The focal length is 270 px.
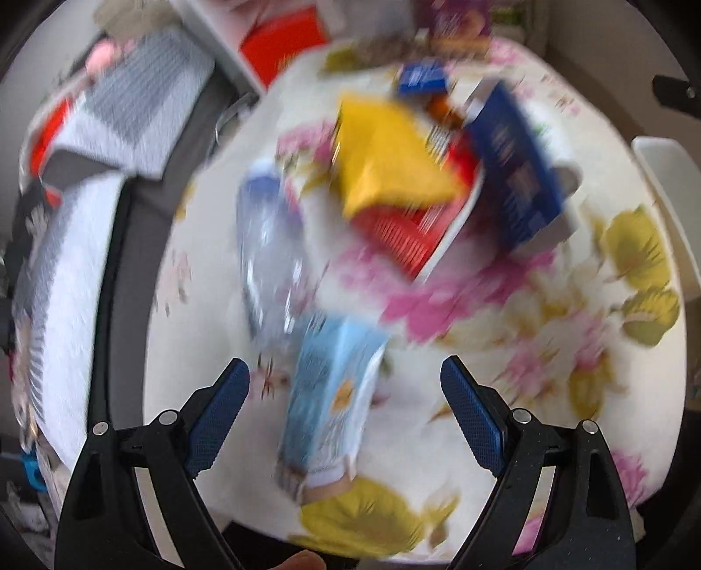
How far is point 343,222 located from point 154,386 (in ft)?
0.941

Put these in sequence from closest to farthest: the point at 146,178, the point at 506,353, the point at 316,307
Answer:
the point at 506,353 < the point at 316,307 < the point at 146,178

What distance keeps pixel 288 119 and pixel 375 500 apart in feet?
1.406

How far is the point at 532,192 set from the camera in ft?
0.380

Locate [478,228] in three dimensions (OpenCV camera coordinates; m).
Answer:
(0.103, -0.047, 0.187)

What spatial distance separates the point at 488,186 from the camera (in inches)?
6.04

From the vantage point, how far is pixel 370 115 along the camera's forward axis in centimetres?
16.4

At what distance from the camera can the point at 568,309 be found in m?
0.147

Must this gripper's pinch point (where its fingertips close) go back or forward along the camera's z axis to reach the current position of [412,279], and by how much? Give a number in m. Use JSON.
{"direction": "forward", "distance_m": 0.046}

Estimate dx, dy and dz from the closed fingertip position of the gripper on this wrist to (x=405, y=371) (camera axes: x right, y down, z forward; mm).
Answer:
(41, 21, 45)

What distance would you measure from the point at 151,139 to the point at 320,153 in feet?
1.936

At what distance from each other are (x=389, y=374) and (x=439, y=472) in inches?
3.26

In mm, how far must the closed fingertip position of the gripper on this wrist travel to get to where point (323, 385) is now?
19

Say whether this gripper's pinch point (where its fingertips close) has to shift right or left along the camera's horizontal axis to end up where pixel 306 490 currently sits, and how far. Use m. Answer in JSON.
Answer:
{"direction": "left", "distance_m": 0.024}

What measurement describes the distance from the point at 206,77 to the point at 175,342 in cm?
99.7

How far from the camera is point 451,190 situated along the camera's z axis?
0.494 feet

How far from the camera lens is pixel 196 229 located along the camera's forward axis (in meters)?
0.293

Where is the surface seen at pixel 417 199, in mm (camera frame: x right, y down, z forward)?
(42, -53, 148)

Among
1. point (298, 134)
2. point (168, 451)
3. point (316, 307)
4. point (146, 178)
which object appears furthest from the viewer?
point (146, 178)

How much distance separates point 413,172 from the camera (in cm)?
15.1

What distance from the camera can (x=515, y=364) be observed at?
0.152 m

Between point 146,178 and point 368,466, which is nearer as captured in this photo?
point 368,466

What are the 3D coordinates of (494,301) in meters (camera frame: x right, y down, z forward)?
(0.105, 0.009, 0.169)

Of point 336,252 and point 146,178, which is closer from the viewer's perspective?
point 336,252

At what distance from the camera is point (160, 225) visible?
0.560m

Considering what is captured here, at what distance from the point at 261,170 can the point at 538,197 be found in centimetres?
22.7

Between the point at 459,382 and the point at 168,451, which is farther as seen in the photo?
the point at 459,382
